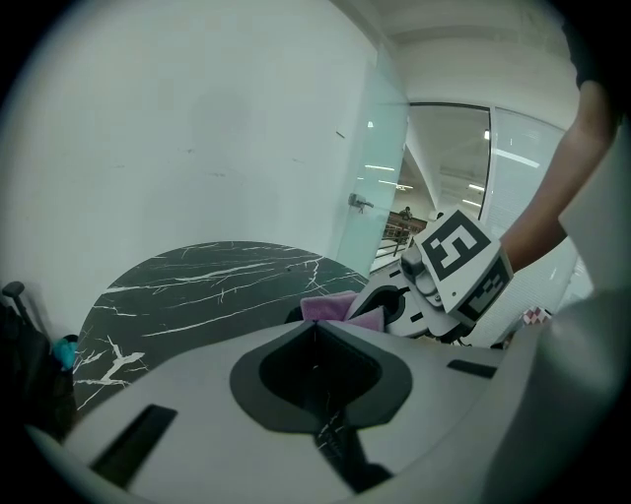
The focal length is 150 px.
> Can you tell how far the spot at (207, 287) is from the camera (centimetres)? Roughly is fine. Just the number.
32
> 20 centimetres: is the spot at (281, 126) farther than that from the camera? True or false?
true
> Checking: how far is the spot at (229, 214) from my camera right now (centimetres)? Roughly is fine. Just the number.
59
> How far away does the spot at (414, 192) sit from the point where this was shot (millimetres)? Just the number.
3791
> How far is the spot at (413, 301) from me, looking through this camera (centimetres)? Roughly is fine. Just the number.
14
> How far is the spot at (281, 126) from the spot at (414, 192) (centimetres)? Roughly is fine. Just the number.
463
